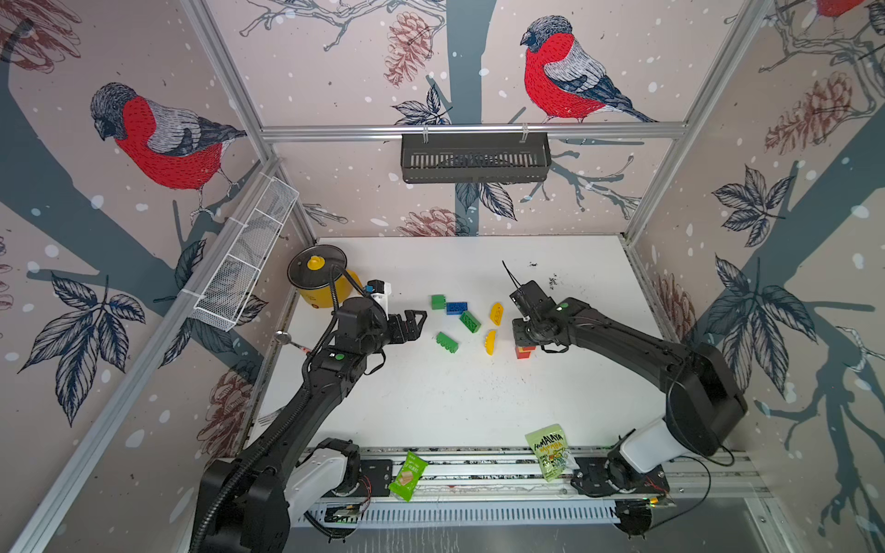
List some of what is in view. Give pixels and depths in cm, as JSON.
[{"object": "black hanging wire basket", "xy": [523, 156], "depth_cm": 95.4}, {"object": "white wire mesh basket", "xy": [276, 202], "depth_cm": 108.1}, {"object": "blue lego brick", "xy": [452, 308], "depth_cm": 101.5}, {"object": "small green snack packet", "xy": [409, 473], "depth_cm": 74.4}, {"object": "green long lego brick", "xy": [470, 322], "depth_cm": 97.9}, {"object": "large green snack bag", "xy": [549, 443], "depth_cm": 78.5}]
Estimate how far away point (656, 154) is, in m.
1.023
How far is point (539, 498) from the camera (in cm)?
72.9
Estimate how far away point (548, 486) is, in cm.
73.5
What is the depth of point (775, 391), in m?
0.685
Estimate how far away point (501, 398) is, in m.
0.866
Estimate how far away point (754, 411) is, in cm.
74.2
